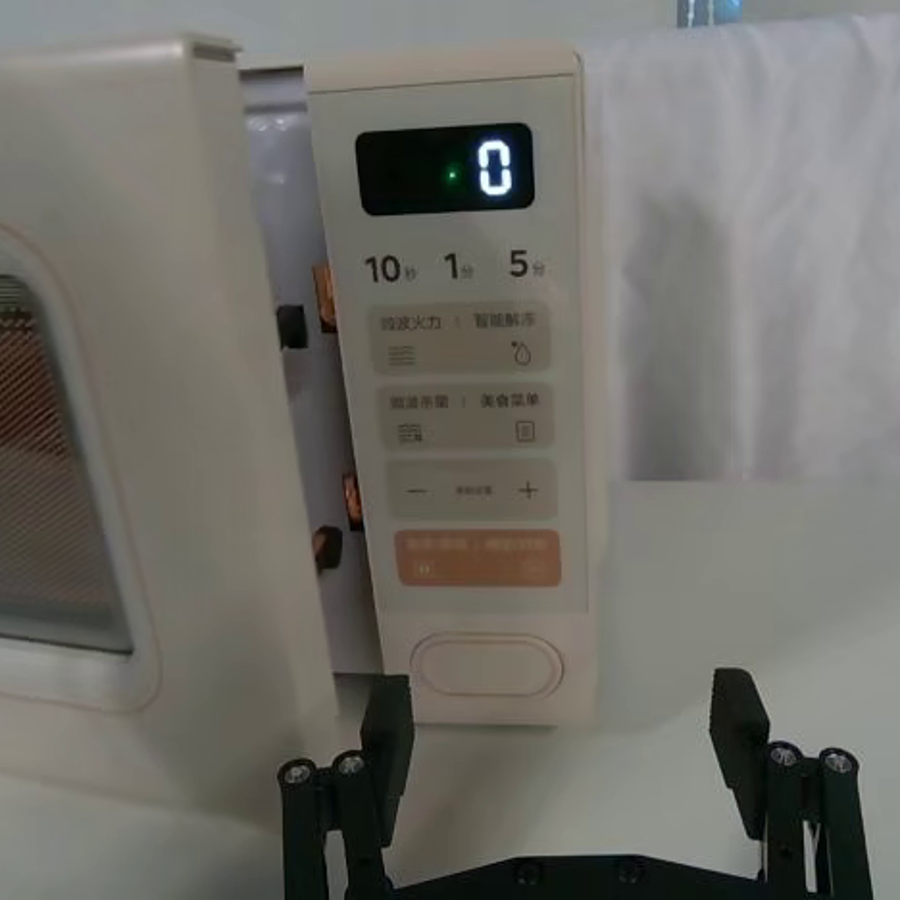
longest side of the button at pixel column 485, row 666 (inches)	2.3
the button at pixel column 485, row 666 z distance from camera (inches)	11.3
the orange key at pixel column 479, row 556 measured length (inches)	2.3
